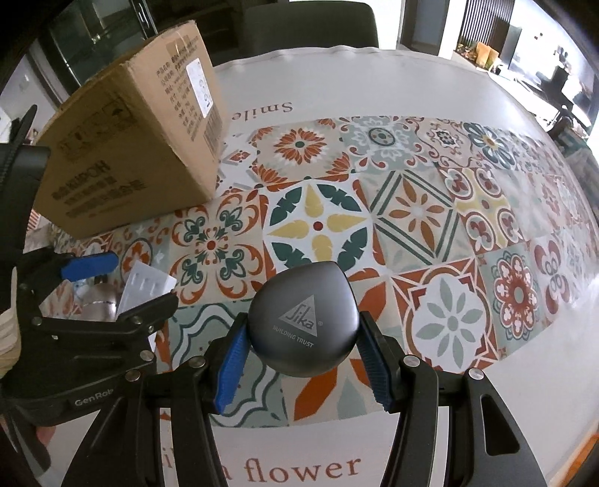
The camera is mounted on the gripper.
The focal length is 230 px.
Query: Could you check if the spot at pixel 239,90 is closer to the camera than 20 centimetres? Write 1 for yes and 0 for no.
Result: 0
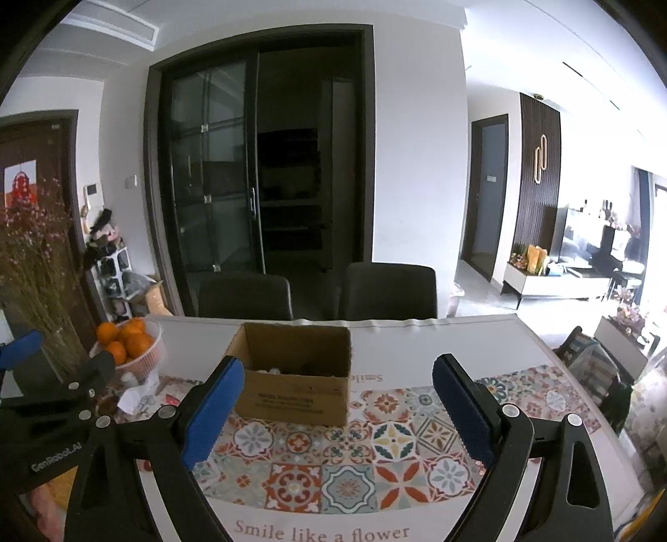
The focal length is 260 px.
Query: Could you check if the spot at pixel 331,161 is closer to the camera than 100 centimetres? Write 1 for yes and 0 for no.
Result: 0
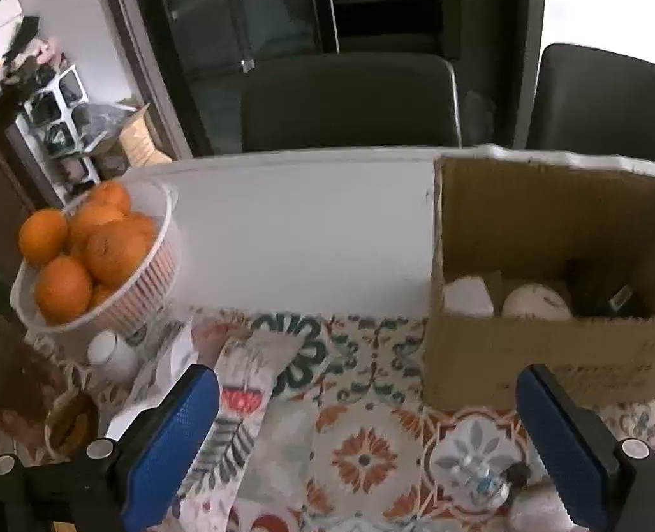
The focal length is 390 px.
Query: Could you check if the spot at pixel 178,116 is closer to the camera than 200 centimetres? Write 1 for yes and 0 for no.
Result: 1
